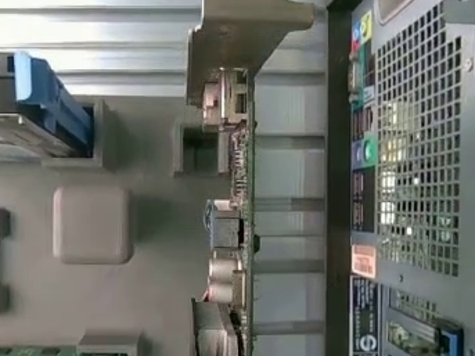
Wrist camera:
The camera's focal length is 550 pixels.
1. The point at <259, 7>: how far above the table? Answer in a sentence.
The point at <259, 7> is 8.8 inches above the table.
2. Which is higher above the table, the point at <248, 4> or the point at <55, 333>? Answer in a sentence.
Of the point at <248, 4> and the point at <55, 333>, the point at <248, 4> is higher.
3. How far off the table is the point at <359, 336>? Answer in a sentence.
The point at <359, 336> is 0.0 inches above the table.
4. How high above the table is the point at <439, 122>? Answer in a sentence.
Relative to the table, the height of the point at <439, 122> is 4.4 inches.
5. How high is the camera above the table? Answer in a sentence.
The lens's height over the table is 13.4 inches.
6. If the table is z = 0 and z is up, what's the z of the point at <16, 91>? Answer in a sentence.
Measured up from the table, the point at <16, 91> is at 6.3 inches.
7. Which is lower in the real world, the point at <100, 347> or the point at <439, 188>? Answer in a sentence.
Of the point at <100, 347> and the point at <439, 188>, the point at <100, 347> is lower.
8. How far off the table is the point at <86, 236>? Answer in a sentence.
The point at <86, 236> is 5.5 inches above the table.
